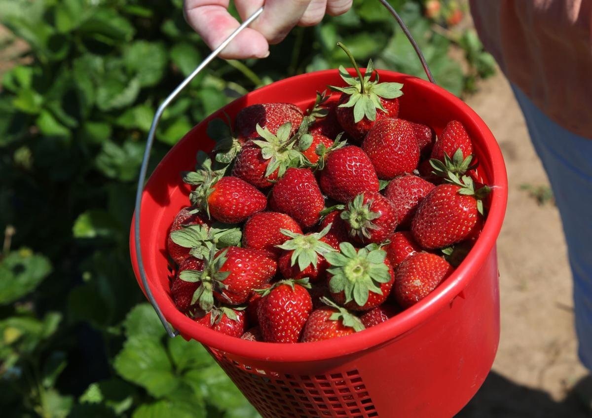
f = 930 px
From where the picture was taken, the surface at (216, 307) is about 565 millimetres away.
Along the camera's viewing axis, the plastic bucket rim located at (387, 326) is 483 millimetres out.
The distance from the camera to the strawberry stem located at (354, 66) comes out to 577 millimetres.
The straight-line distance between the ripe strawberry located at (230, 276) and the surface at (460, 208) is 141 millimetres.
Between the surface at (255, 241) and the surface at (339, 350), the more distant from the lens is the surface at (255, 241).
